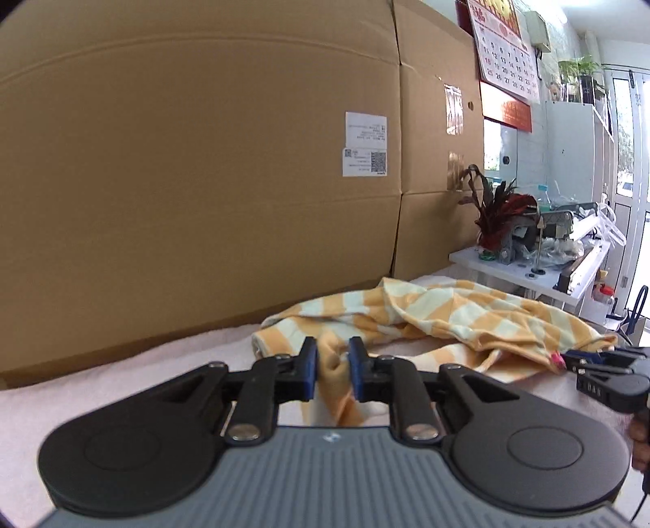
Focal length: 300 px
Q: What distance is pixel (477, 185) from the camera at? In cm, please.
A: 59.2
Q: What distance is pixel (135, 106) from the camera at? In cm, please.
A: 23.5
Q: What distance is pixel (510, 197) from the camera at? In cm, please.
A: 49.8
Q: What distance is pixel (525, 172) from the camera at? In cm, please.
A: 77.8
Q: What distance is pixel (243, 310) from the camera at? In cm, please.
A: 39.0
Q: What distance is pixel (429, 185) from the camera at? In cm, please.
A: 50.1
